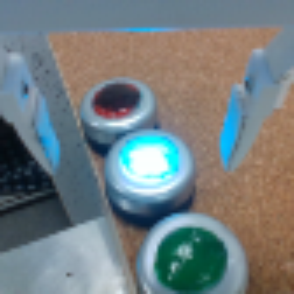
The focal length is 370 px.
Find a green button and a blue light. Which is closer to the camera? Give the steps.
Green button: at (190, 260), depth ≈ 21.1 cm
Blue light: at (152, 159), depth ≈ 25.9 cm
Compare the depths: 21.1 < 25.9
Answer: green button
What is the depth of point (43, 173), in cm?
185.0
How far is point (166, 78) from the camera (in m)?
0.390
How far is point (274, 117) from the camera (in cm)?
33.9
